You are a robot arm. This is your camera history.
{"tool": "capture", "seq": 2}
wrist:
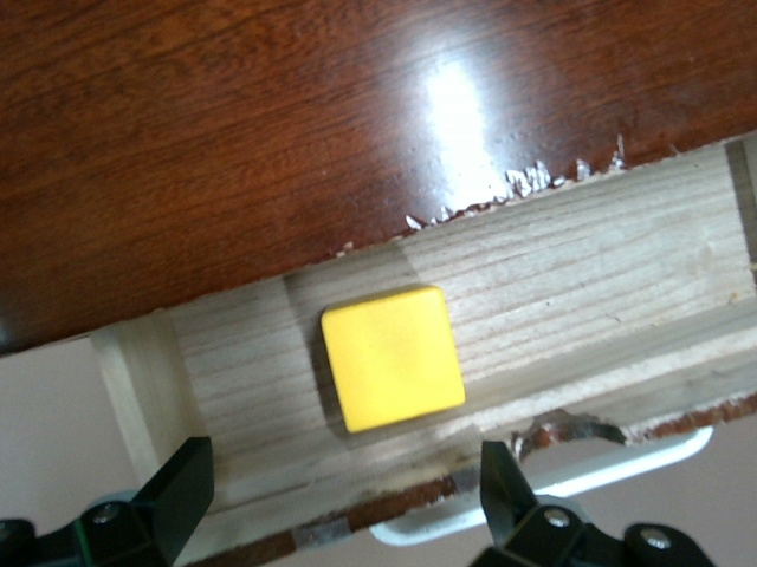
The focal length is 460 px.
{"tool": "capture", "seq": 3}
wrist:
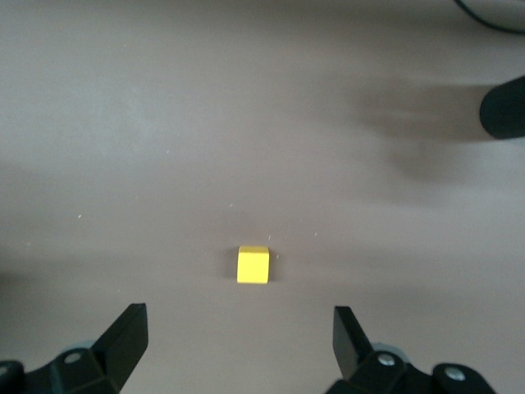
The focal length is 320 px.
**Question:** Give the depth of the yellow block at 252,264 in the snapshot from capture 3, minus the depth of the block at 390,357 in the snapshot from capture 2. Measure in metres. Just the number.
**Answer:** 0.329

